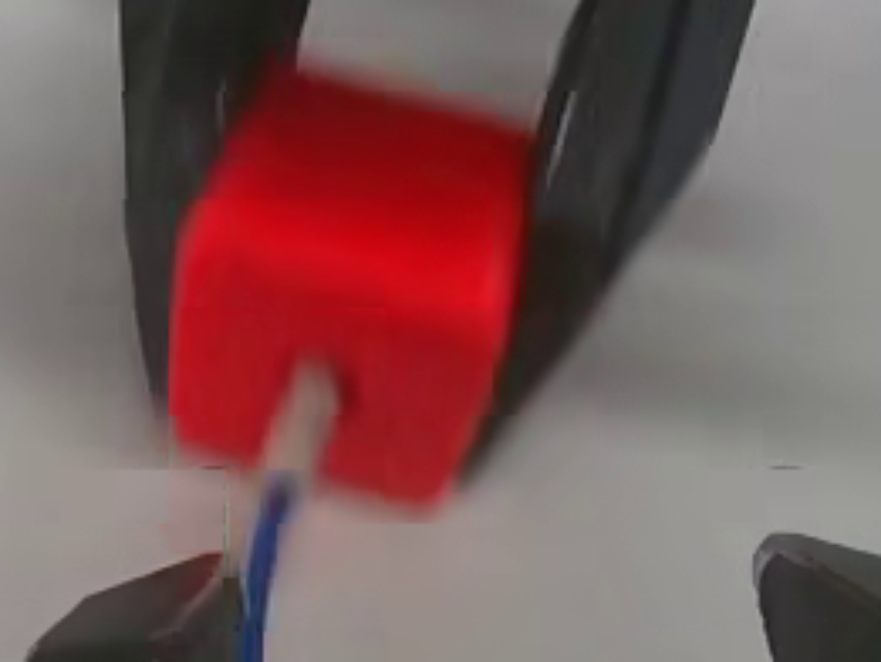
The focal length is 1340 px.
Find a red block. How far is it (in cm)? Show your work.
Location: (352, 234)
Edges: (184, 243), (508, 324)
Size in the image = √((508 - 184)² + (324 - 243)²) = 334 px
True size ≈ 3.0 cm
Depth = focal length × true size / size in the image = 1340 × 3.0 / 334 = 12.0 cm
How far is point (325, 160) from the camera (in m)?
0.126
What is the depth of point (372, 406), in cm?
12.8
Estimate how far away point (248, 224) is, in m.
0.120
